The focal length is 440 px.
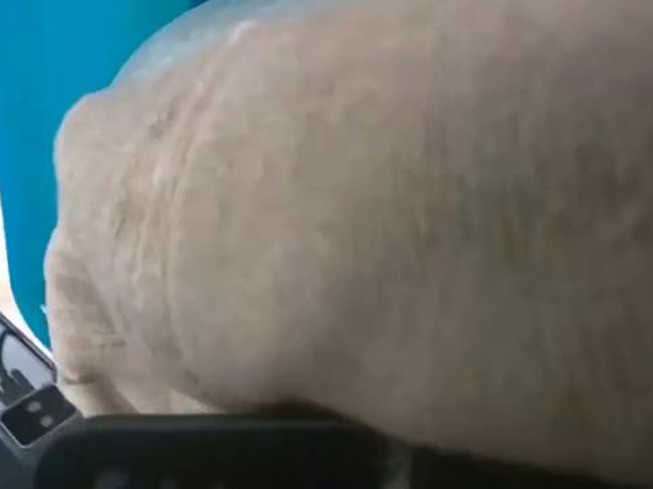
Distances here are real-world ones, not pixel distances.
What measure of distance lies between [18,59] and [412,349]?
0.484ft

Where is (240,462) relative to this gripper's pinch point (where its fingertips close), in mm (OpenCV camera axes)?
(-22, -2, -72)

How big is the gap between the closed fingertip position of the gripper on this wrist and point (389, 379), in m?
0.050

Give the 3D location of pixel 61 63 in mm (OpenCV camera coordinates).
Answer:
(-85, -58, 145)

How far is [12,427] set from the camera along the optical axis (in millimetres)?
326

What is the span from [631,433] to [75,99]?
0.175 metres

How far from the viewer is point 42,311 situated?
0.623 ft

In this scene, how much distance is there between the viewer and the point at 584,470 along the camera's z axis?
0.116 ft

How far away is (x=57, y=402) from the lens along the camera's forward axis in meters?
0.347

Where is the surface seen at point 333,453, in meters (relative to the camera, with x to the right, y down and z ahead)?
(0.001, 0.017, 0.036)

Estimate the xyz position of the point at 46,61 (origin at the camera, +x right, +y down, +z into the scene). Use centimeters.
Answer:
(-8.8, -5.8, 14.2)

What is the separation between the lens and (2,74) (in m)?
0.135

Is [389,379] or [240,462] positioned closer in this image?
[240,462]

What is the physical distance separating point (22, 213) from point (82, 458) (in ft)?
0.521

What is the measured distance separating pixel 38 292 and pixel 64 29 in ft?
0.339

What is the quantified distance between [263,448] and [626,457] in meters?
0.030

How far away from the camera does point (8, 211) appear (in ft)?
0.525

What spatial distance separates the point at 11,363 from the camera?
1.241 feet

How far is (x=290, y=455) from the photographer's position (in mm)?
36

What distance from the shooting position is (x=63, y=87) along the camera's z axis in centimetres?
14.9
